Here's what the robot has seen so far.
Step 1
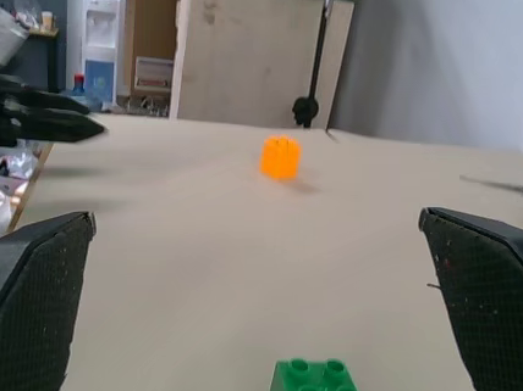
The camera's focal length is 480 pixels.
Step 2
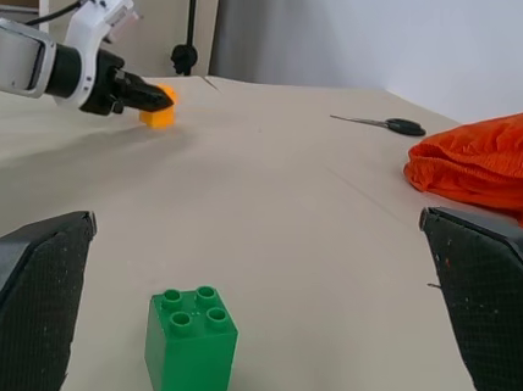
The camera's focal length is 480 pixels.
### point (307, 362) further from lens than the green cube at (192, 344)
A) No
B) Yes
B) Yes

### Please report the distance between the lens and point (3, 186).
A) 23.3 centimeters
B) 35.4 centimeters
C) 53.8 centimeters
B) 35.4 centimeters

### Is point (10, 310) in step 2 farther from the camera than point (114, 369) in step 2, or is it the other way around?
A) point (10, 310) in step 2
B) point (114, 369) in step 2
B) point (114, 369) in step 2

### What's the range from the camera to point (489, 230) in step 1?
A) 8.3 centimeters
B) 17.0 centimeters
A) 8.3 centimeters

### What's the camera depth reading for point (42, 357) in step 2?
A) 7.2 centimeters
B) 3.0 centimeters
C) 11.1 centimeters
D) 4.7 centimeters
A) 7.2 centimeters

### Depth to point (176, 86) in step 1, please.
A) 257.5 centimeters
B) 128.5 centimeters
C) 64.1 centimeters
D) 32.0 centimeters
B) 128.5 centimeters

